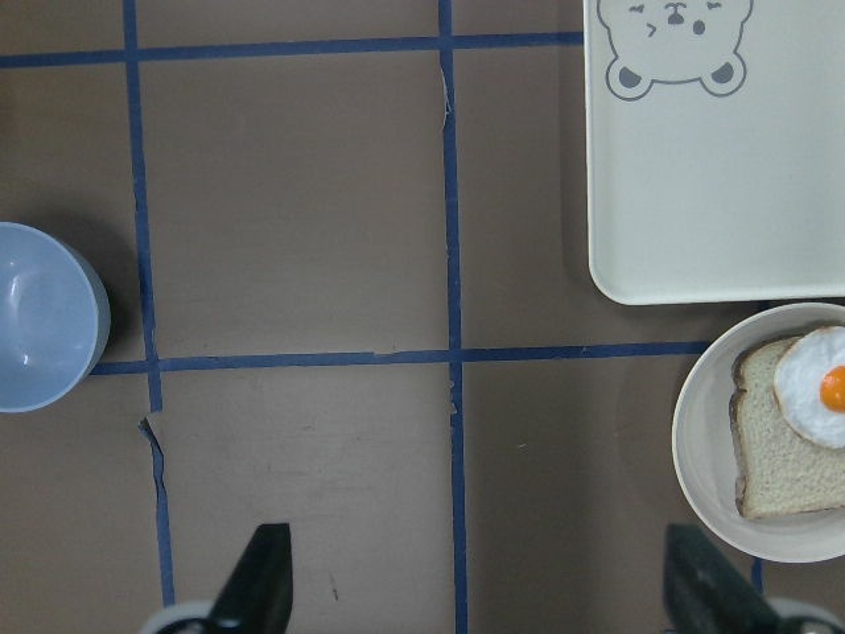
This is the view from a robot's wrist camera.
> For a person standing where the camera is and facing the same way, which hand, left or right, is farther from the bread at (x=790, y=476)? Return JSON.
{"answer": "left"}
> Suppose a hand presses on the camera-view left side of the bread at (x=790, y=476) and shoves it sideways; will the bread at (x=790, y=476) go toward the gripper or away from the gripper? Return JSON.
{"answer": "away from the gripper"}
